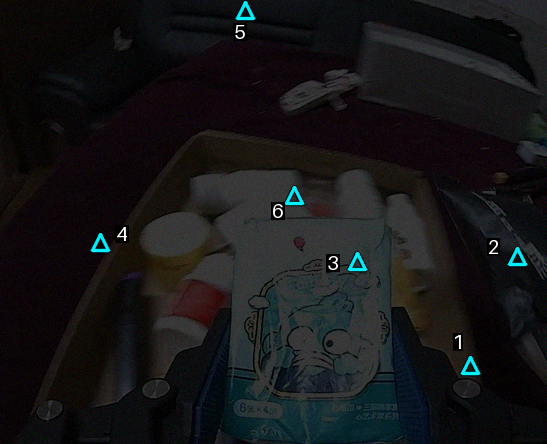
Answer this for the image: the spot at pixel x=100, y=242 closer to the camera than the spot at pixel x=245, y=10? Yes
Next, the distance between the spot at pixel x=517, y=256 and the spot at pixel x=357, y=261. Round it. 8 centimeters
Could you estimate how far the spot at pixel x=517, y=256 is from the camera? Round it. 14 centimeters
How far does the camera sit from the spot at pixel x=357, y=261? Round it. 12 centimeters
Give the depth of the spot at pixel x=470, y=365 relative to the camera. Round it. 17 centimeters
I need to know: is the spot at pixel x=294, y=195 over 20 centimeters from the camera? Yes
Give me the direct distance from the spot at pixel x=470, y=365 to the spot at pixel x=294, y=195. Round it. 16 centimeters
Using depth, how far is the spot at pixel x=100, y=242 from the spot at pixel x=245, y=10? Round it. 140 centimeters
